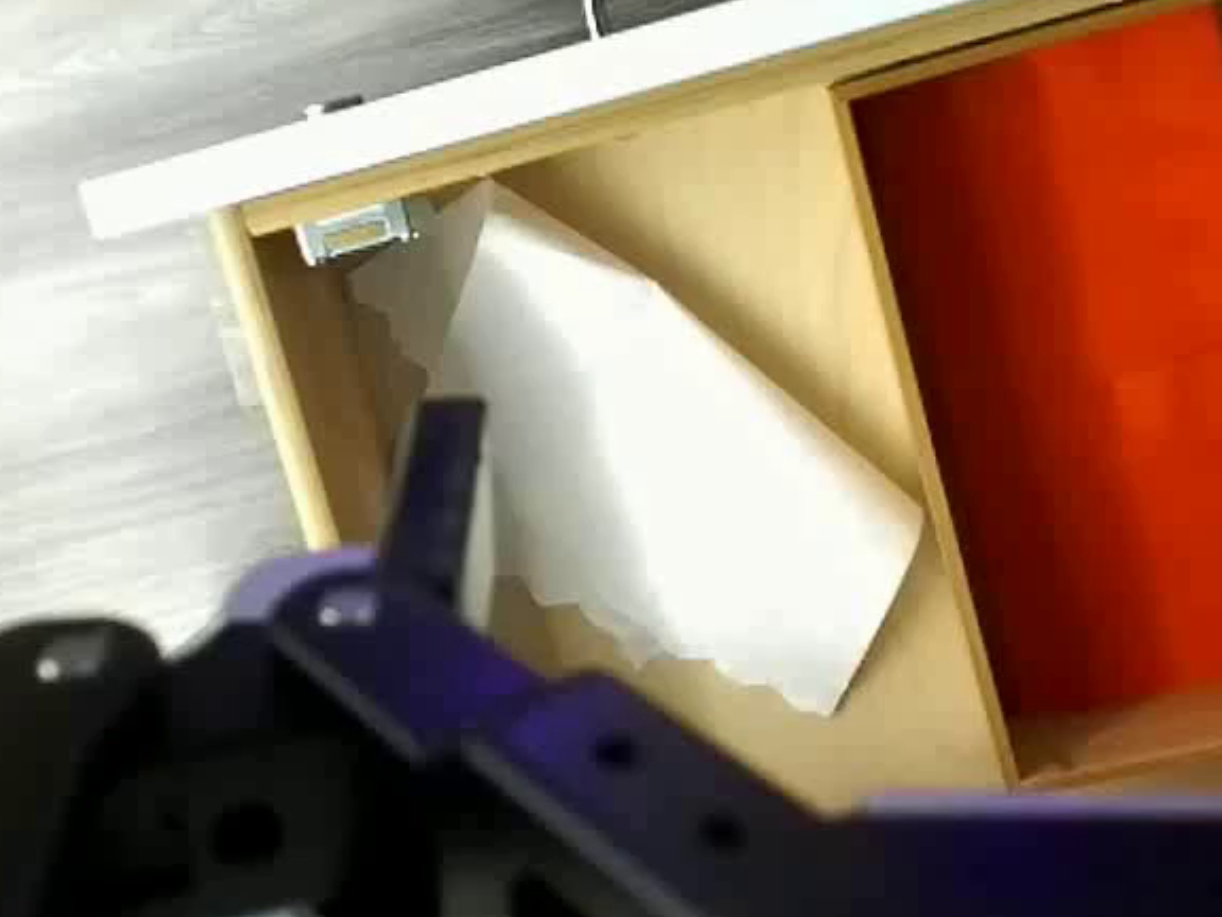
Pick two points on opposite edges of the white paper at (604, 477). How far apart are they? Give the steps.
True size ≈ 12.9 cm
Endpoints: (522, 578), (721, 337)
Size in the image = √((721 − 522)² + (578 − 337)²) = 313 px
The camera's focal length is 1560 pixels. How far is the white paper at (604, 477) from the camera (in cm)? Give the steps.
Distance = focal length × true size ÷ size in the image = 1560 × 12.9 ÷ 313 = 64.3 cm
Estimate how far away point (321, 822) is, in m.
0.115
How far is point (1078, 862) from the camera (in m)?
0.092
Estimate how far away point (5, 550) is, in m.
1.483
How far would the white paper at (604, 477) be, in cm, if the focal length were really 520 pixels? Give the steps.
Distance = focal length × true size ÷ size in the image = 520 × 12.9 ÷ 313 = 21.4 cm
